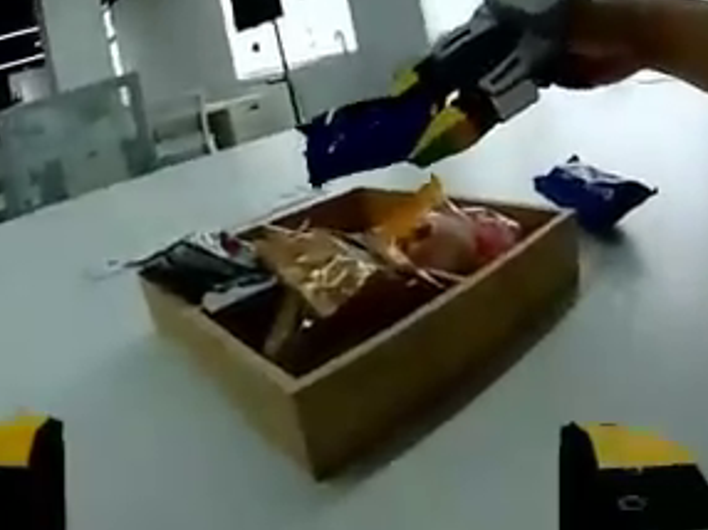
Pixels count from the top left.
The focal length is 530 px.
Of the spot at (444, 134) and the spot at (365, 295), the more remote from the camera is the spot at (444, 134).
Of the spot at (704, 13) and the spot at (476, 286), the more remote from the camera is the spot at (704, 13).
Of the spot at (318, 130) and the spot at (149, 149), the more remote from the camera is the spot at (149, 149).
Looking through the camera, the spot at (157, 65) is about 536.7 centimeters away.
